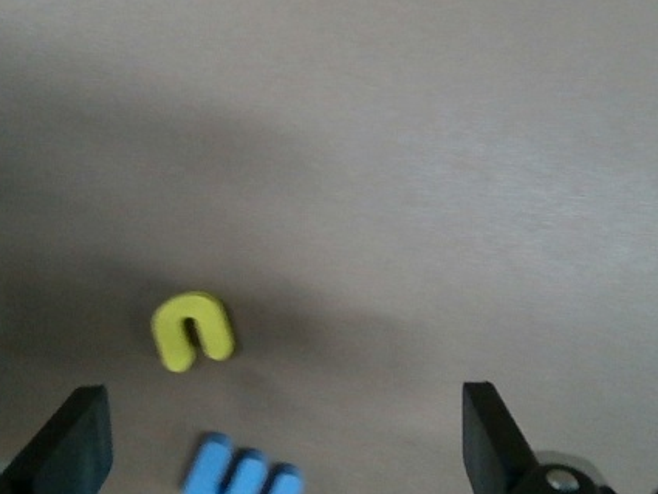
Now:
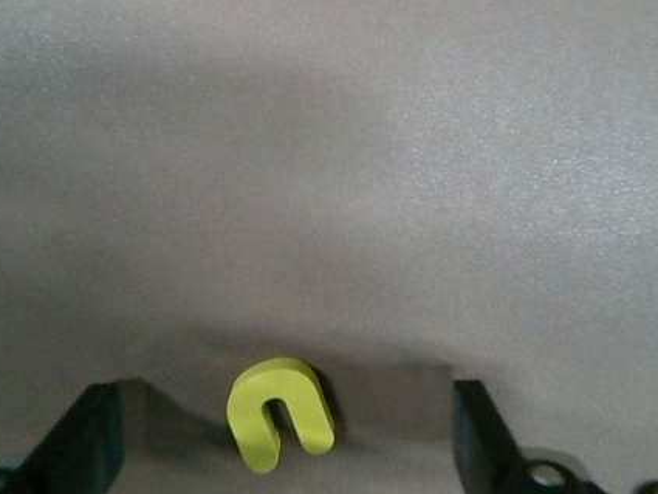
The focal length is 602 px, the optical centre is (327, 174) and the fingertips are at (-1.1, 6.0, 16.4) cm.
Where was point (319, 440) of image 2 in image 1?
[222, 350]
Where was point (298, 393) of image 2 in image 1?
[207, 315]
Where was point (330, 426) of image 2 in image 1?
[228, 338]
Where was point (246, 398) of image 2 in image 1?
[167, 316]
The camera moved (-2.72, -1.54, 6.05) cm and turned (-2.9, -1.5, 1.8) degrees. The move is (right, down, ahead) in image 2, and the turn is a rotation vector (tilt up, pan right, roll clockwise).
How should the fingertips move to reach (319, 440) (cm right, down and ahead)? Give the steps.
Same point in image 1: (222, 350)
Lens distortion: small
Corrected for the turn = (222, 350) rotated by (2.9, 1.5, -1.8) degrees = (244, 320)
Disparity in y = 320 - 440 = -120 px
Pixels from centre = 320 - 174 = 146 px
Depth = (focal length * move down - pixels from centre * move ahead) / disparity = (602 * (-1.54) - 146 * 6.05) / (-120) = (-927.08 - 883.3) / (-120) = -1810.38 / (-120) = 15.1 cm
Right of the camera = (x - centre x) * depth / focal length = (319 - 327) * 15.1 / 602 = -0.2 cm
Down from the camera = (y - centre y) * depth / focal length = (440 - 174) * 15.1 / 602 = 6.7 cm
Offset = (right, down, depth) - fingertips = (-0.2, 6.7, 15.1) - (-1.1, 6.0, 16.4) = (0.9, 0.7, -1.3) cm
Would closing now pinch that exact spot? yes
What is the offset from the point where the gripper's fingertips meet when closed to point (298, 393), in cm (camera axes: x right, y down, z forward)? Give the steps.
Same point in image 1: (207, 315)
Lens distortion: small
Corrected for the turn = (207, 315) rotated by (2.9, 1.5, -1.8) degrees = (228, 286)
Disparity in y = 286 - 393 = -107 px
Pixels from centre = 286 - 174 = 112 px
Depth = (focal length * move down - pixels from centre * move ahead) / disparity = (602 * (-1.54) - 112 * 6.05) / (-107) = (-927.08 - 677.6) / (-107) = -1604.68 / (-107) = 15.0 cm
Right of the camera = (x - centre x) * depth / focal length = (298 - 327) * 15.0 / 602 = -0.7 cm
Down from the camera = (y - centre y) * depth / focal length = (393 - 174) * 15.0 / 602 = 5.5 cm
Offset = (right, down, depth) - fingertips = (-0.7, 5.5, 15.0) - (-1.1, 6.0, 16.4) = (0.4, -0.5, -1.4) cm
Would closing now pinch that exact spot? yes
